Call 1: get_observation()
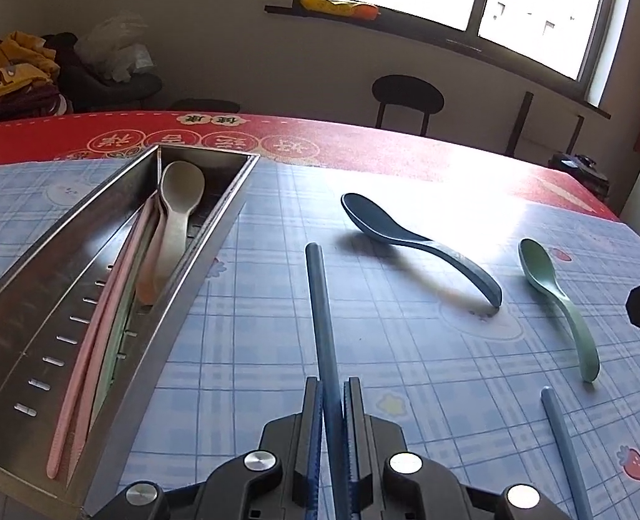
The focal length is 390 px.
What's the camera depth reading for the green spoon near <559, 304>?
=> 25 cm
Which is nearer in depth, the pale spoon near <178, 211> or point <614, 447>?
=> point <614, 447>
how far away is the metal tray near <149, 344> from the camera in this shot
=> 13 cm
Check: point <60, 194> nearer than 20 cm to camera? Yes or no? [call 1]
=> no
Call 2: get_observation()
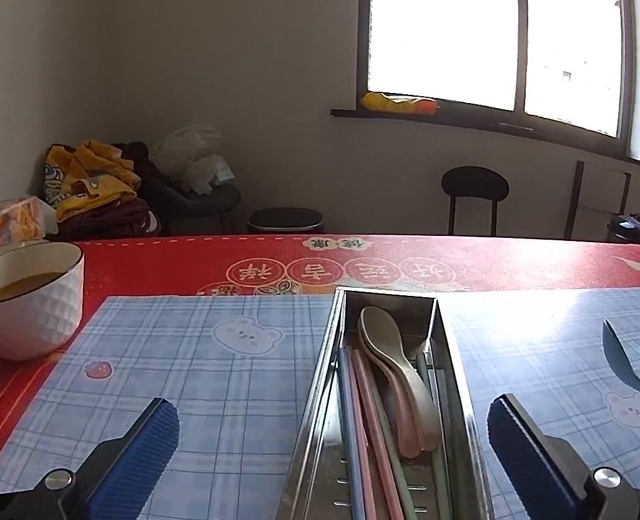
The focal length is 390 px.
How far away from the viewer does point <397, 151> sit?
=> 127 cm
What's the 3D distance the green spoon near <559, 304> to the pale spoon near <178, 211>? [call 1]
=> 29 cm
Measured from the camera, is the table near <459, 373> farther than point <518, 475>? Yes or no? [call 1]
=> yes
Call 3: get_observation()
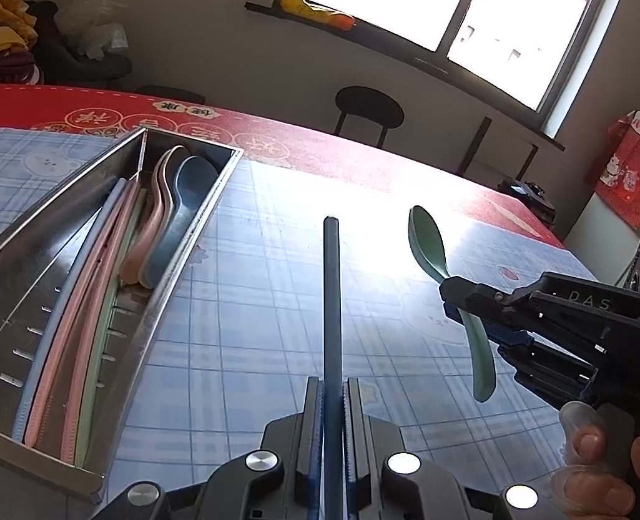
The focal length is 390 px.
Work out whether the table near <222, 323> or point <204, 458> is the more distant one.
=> the table near <222, 323>
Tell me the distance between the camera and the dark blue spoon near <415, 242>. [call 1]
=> 28 cm
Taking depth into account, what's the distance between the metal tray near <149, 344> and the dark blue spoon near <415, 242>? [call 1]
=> 20 cm
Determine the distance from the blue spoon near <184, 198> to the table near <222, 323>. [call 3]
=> 10 cm
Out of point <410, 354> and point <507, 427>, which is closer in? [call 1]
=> point <507, 427>
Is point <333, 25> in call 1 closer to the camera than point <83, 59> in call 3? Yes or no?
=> no
